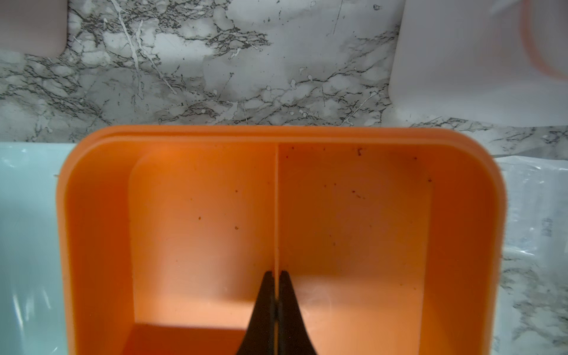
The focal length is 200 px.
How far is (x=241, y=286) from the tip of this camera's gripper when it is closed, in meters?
0.027

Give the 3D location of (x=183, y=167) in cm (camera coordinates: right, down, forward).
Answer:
(-5.0, -0.2, 10.7)

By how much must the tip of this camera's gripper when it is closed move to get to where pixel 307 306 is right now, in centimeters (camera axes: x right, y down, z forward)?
(1.7, 2.0, 1.7)

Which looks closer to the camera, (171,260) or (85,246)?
(85,246)

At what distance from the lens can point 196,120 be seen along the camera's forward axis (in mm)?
229

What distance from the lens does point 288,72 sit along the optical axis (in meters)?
0.217

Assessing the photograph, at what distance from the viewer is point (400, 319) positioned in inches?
4.40

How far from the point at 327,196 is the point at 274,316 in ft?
0.189

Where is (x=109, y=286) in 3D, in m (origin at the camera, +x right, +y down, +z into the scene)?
(-0.084, 0.054, 0.100)

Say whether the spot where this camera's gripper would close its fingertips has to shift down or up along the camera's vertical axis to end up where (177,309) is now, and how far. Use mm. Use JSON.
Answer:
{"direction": "down", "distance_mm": 23}

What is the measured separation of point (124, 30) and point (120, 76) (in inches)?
1.85

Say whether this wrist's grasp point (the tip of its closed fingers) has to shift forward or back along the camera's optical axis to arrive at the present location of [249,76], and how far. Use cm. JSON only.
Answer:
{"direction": "forward", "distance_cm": 12.5}

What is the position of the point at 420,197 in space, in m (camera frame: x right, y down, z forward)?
(0.077, 0.012, 0.106)

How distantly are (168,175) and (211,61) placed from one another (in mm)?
163

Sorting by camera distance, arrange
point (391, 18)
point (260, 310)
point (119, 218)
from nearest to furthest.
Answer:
point (260, 310) → point (119, 218) → point (391, 18)

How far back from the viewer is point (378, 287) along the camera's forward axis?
0.110 meters

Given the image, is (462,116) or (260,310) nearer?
(260,310)

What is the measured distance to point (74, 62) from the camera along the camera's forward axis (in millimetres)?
230

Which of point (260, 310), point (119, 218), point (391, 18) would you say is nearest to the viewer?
point (260, 310)

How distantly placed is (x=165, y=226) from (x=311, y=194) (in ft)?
0.270

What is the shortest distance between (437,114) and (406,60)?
0.202 feet

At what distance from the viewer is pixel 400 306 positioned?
0.111 metres

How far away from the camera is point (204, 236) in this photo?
0.110 meters

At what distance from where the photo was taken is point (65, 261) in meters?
0.082

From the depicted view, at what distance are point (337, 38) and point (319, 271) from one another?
0.214 meters

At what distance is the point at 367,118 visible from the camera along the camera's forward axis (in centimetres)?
21.7

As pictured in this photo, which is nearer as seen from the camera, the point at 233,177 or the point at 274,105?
the point at 233,177
